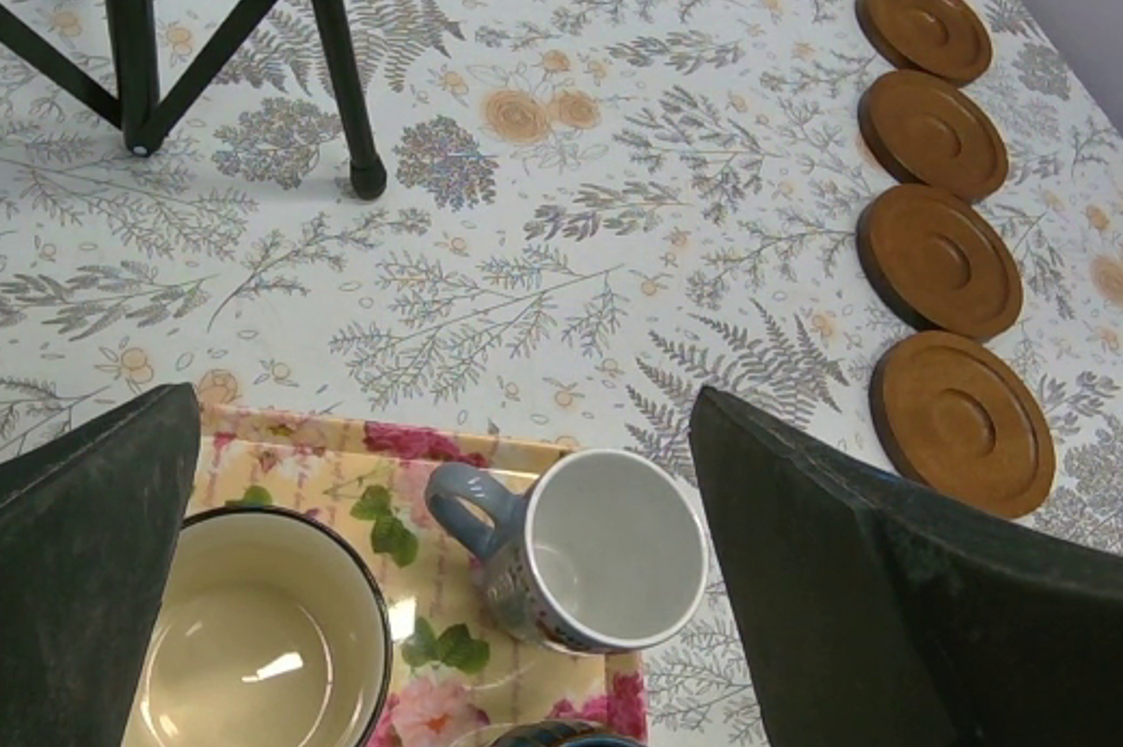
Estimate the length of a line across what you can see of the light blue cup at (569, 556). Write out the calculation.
Real size ≈ 6.3 cm
Edges: (560, 464), (580, 653)
Size in pixels = √((580 − 560)² + (653 − 464)²) = 190 px
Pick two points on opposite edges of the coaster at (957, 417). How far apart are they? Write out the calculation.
Real size ≈ 11.3 cm
Edges: (874, 379), (1054, 462)
Size in pixels = √((1054 − 874)² + (462 − 379)²) = 198 px
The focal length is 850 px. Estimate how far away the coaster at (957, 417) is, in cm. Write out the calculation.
Depth = focal length × real size ÷ size in pixels = 850 × 11.3 ÷ 198 = 48.5 cm
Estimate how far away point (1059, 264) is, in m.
0.560
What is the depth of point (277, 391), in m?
0.382
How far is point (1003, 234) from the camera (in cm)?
55.9
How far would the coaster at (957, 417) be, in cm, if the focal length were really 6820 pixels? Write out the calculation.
Depth = focal length × real size ÷ size in pixels = 6820 × 11.3 ÷ 198 = 389.2 cm
